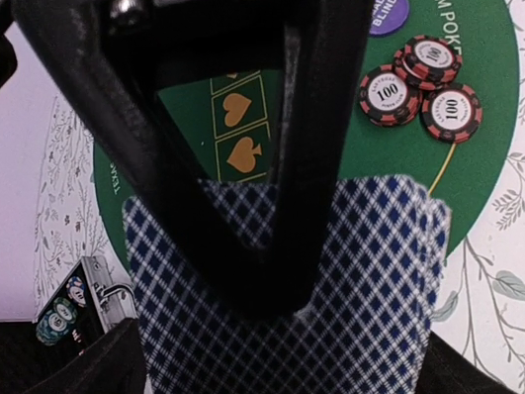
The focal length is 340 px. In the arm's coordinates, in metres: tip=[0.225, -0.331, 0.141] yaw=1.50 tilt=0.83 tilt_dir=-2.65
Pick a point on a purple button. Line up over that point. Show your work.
Purple button: pixel (392, 7)
Spot straight below the gripper: (374, 287)
Gap right in the image ~ 0.035 m
Gap up in the image ~ 0.200 m
Image right, in the arm's axes = (cos(yaw), sin(yaw)) = (cos(1.50), sin(1.50)) = (0.071, 0.997)
Image up, in the arm's axes = (-sin(yaw), cos(yaw)) = (-0.997, 0.071)
Move = gap right * image right + gap up * image up = 0.035 * (0.071, 0.997) + 0.200 * (-0.997, 0.071) = (-0.197, 0.049) m
Target = tip + move = (0.225, -0.331) + (-0.197, 0.049) = (0.028, -0.282) m
Length of the move = sqrt((-0.197)**2 + 0.049**2) = 0.203 m
Lined up to begin with (within 0.02 m)? 0.203 >= 0.02, so no
